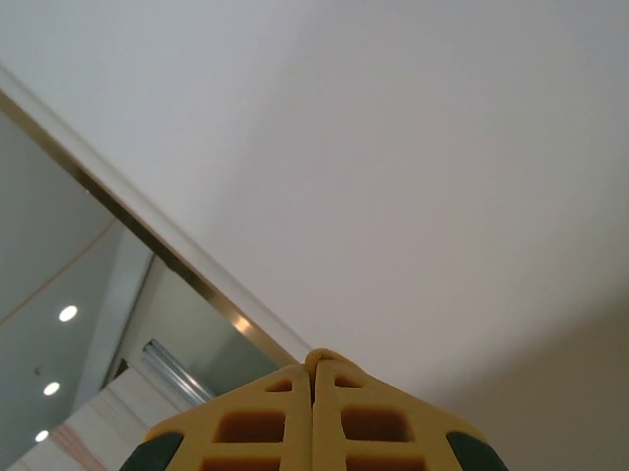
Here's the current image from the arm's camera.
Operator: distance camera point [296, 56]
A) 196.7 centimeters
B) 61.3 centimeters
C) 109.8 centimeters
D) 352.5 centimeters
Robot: B) 61.3 centimeters
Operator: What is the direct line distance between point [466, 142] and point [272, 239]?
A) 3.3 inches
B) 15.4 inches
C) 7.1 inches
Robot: B) 15.4 inches
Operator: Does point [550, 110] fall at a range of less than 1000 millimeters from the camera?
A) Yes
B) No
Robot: A) Yes
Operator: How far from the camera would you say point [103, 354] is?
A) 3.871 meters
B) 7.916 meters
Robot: A) 3.871 meters
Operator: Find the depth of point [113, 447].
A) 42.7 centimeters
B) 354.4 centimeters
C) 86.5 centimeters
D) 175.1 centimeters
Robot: C) 86.5 centimeters
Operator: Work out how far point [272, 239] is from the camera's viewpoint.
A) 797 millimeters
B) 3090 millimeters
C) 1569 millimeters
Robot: A) 797 millimeters
